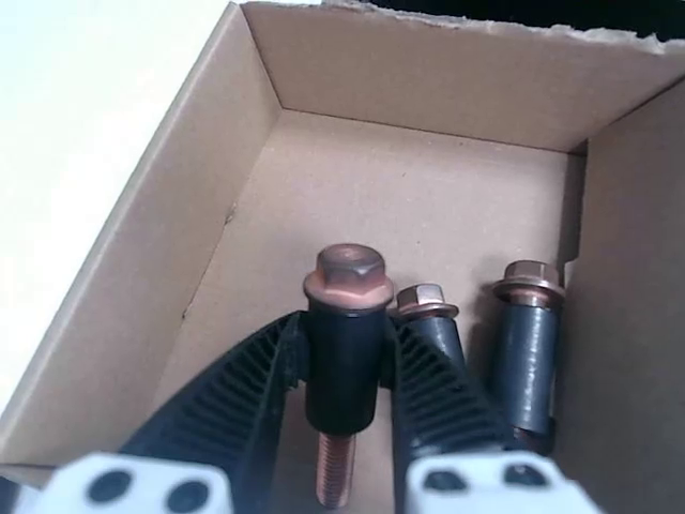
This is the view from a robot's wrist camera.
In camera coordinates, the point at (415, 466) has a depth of 7.8 cm.
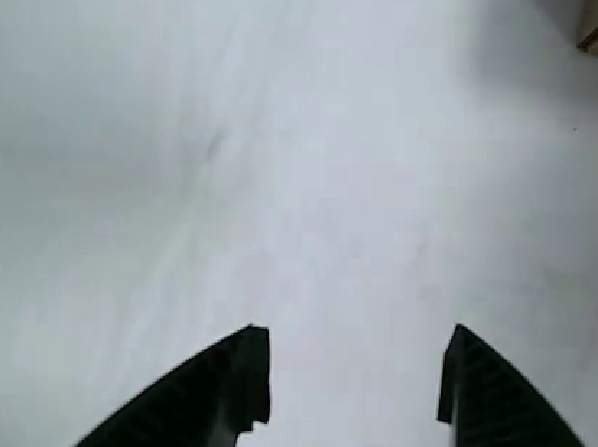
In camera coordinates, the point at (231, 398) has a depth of 11.3 cm.
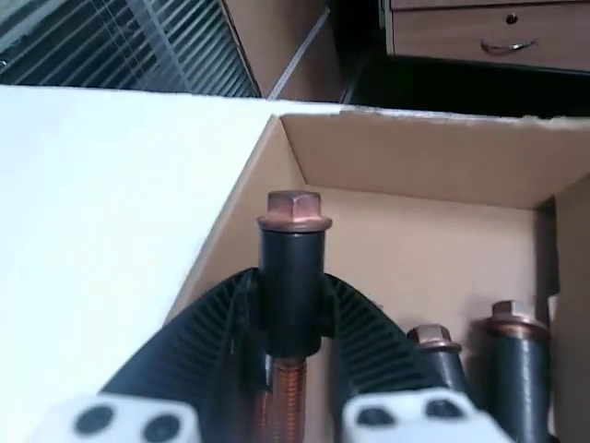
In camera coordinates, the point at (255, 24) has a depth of 103.9 cm.
